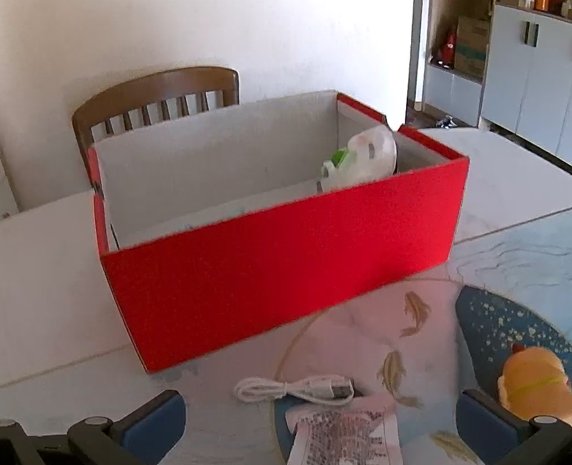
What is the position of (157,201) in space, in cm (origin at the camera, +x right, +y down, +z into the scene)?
(-13.6, -3.5, 43.5)

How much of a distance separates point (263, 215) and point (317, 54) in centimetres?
108.2

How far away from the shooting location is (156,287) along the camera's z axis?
24.4 centimetres

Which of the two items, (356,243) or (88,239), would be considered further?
(88,239)

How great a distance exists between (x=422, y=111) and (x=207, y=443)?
3.241m

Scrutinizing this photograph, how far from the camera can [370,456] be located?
0.196 m

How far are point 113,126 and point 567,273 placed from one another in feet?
3.395

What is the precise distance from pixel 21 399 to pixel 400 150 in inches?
15.40

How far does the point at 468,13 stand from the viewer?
2.535m

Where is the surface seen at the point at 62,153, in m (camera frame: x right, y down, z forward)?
(-0.625, -0.240, 1.051)

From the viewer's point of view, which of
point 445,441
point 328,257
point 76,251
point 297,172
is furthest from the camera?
point 297,172

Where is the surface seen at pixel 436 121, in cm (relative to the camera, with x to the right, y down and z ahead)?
(108.5, -84.9, 289.9)

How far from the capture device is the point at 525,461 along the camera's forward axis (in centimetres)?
6.3

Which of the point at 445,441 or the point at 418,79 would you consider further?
the point at 418,79

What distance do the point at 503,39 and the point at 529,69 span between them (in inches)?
10.61

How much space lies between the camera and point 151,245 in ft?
0.750

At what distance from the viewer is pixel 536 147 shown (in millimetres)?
2214

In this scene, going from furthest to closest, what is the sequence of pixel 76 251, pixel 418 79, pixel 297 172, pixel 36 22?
pixel 418 79 > pixel 36 22 > pixel 297 172 > pixel 76 251

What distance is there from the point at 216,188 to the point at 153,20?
77.8 centimetres

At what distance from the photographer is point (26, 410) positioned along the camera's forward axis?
0.252 metres

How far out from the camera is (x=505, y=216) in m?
0.436

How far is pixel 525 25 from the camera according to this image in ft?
6.380

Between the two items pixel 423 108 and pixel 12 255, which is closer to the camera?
pixel 12 255
